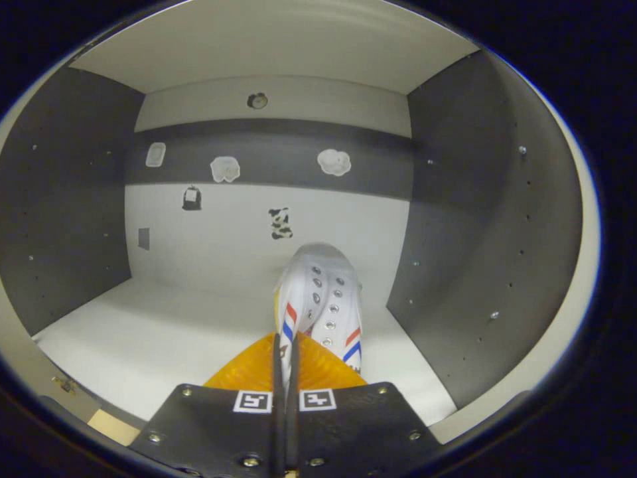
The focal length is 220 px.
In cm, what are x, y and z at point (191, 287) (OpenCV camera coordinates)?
(-22.5, 10.0, 32.6)

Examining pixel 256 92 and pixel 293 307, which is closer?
pixel 293 307

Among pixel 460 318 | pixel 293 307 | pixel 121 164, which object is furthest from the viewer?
pixel 121 164

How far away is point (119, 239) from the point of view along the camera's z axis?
258 millimetres

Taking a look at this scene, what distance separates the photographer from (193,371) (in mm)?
156

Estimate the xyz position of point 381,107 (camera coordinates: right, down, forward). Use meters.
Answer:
(0.116, -0.245, 0.286)

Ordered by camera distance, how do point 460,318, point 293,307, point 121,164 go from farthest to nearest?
1. point 121,164
2. point 460,318
3. point 293,307

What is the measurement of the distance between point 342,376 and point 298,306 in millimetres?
65

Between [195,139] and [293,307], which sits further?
[195,139]

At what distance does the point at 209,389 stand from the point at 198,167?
0.335 meters

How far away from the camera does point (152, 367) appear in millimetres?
136

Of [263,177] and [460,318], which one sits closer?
[460,318]

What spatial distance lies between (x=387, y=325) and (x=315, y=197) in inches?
10.18

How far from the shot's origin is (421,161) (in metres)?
0.294

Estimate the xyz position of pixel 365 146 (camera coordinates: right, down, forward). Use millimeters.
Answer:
(78, -162, 302)

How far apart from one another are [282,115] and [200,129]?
13.5 centimetres

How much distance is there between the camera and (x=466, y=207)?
8.29 inches

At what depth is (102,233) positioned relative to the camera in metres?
0.208

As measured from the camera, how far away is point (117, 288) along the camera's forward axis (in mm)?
247

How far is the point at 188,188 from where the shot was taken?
0.288 m

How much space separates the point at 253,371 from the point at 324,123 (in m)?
0.347

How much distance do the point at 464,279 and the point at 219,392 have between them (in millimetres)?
255

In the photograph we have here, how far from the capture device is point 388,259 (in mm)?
350
